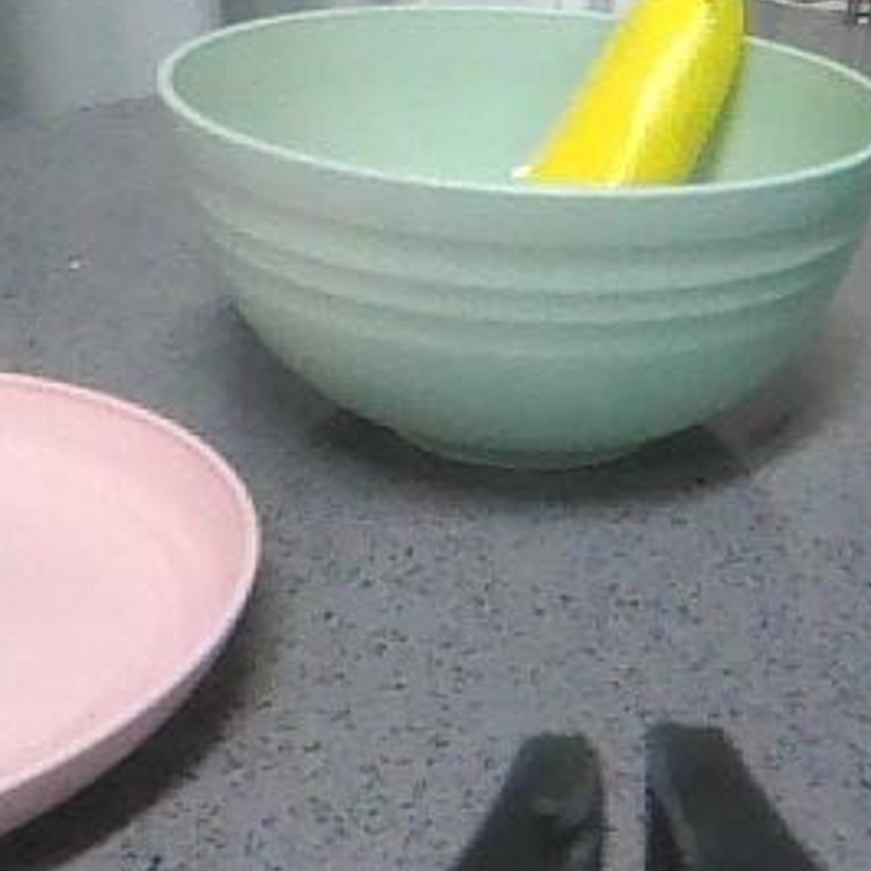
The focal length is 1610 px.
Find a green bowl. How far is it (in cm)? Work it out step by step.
Position in the image: (505, 319)
Edge pixels: (208, 227), (853, 250)
Apparent span = √((853 − 208)² + (250 − 227)²) = 645 px
Real span ≈ 15.9 cm
Distance = focal length × real span ÷ apparent span = 1610 × 15.9 ÷ 645 = 39.7 cm
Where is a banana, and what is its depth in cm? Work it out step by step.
Position in the image: (643, 112)
Edge pixels: (603, 49), (714, 119)
Apparent span = √((714 − 603)² + (119 − 49)²) = 131 px
Real span ≈ 4.1 cm
Distance = focal length × real span ÷ apparent span = 1610 × 4.1 ÷ 131 = 50.4 cm
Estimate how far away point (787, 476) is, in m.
0.459
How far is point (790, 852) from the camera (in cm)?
9.3
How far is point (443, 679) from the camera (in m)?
0.353
